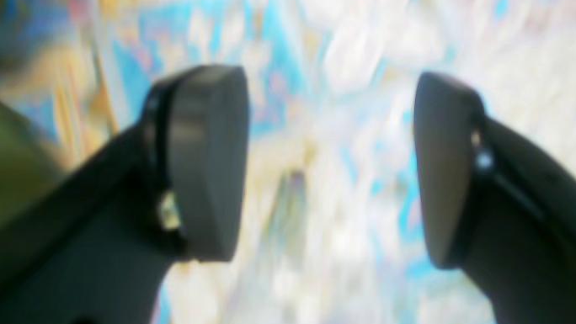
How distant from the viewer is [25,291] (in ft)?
0.196

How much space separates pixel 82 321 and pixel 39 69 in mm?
185

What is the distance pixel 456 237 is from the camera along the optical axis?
8.9 cm

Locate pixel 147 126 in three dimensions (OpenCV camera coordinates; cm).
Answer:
(-2.6, -0.7, 8.7)

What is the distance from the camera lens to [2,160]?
202 millimetres

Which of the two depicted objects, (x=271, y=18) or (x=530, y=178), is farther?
(x=271, y=18)

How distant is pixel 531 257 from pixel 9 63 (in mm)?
233

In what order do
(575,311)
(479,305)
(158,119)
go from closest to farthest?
(575,311) < (158,119) < (479,305)

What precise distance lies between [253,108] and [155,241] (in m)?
0.135

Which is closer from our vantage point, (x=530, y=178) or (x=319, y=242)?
(x=530, y=178)

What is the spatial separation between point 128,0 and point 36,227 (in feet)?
0.615

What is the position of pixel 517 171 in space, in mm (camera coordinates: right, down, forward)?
(39, 2, 75)

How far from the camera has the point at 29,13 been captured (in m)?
0.226

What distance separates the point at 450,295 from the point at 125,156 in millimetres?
173

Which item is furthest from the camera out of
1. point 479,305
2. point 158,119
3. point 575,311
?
point 479,305

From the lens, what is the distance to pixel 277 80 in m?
0.223

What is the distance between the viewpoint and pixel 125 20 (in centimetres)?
22.7

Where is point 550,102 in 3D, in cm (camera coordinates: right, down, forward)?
(13.5, -3.1, 22.5)

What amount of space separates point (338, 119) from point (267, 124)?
0.034 m

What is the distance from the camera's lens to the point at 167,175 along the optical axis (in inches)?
3.43

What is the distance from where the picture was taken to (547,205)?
0.068 m

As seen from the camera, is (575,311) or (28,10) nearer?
(575,311)

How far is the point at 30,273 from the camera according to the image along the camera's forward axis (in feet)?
0.198
